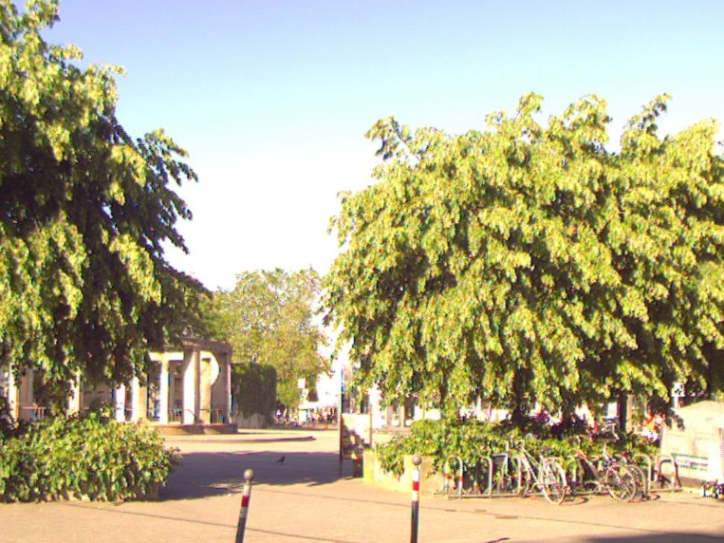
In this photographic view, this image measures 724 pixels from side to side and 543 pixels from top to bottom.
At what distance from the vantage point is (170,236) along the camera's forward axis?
49.7 ft

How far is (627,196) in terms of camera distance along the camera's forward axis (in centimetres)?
1765

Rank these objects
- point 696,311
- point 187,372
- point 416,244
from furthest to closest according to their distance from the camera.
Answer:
point 187,372
point 696,311
point 416,244

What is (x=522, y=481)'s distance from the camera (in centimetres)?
1569

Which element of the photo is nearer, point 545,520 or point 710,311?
point 545,520

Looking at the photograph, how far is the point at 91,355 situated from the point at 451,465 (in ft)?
20.6

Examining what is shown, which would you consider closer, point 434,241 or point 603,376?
point 434,241

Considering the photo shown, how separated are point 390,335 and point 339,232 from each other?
3.00 m

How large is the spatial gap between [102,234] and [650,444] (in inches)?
442

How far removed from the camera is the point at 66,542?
370 inches

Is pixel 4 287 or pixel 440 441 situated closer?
pixel 4 287

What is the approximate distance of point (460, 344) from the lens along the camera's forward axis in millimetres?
16159

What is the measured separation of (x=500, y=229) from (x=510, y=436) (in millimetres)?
3542

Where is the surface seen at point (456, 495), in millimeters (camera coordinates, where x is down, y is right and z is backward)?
(3456, 1520, -14890)

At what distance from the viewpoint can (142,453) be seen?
13707mm

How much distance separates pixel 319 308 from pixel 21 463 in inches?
296

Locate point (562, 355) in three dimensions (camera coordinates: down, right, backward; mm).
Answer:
(1386, 3361, -16087)

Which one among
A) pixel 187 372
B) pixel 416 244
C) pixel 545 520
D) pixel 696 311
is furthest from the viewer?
pixel 187 372

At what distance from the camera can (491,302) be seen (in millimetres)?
16095

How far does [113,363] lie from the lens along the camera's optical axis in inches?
583

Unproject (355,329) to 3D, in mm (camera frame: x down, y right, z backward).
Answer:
(1032, -141, -17162)

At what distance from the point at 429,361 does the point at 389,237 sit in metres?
2.42

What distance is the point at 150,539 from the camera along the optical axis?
9.70 meters
